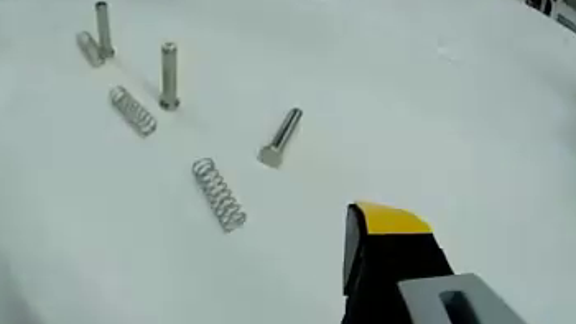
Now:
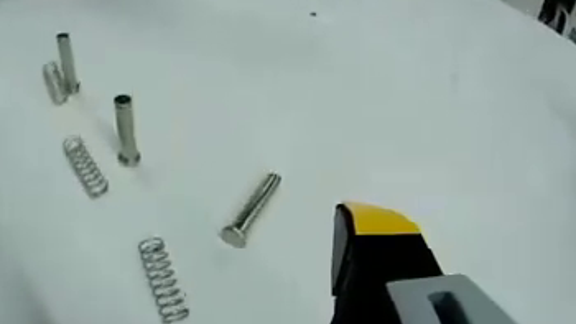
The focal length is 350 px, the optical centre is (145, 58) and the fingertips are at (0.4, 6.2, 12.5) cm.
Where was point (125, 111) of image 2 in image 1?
[170, 59]
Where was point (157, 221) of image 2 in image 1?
[203, 150]
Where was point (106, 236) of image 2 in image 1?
[160, 165]
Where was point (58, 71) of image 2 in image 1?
[93, 38]
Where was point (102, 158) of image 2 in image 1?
[147, 103]
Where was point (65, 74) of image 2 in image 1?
[100, 41]
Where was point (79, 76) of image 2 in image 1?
[111, 44]
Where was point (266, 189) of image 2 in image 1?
[292, 119]
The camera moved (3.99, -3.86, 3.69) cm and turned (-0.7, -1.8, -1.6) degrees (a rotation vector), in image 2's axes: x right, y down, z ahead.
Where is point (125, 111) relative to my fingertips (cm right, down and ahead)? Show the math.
Match in image 1: (170, 59)
Lens distortion: small
With the camera's turn undone = (170, 59) rotated by (0.7, 1.8, 1.6) degrees = (181, 56)
Parallax in x = 181 - 125 = 56 px
Pixels from centre = 181 - 145 = 36 px
Depth = (focal length * move right - pixels from centre * move ahead) / parallax = (350 * 3.99 - 36 * 3.69) / 56 = (1396.5 - 132.84) / 56 = 1263.66 / 56 = 22.6 cm
Right of the camera = (x - centre x) * depth / focal length = (125 - 145) * 22.6 / 350 = -1.3 cm
Down from the camera = (y - centre y) * depth / focal length = (111 - 58) * 22.6 / 350 = 3.4 cm
Offset = (right, down, depth) - fingertips = (-1.3, 3.4, 22.6) - (0.4, 6.2, 12.5) = (-1.7, -2.8, 10.1) cm
Is that point where the fingertips would close? no
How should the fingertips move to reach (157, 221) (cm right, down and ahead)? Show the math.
Match in image 1: (203, 150)
Lens distortion: too large to triangulate
Estimated depth ≈ 20.4 cm
Right of the camera ≈ 0.7 cm
Down from the camera ≈ 10.3 cm
Offset = (right, down, depth) - fingertips = (0.7, 10.3, 20.4) - (0.4, 6.2, 12.5) = (0.3, 4.1, 7.9) cm
Is that point where the fingertips would close? no
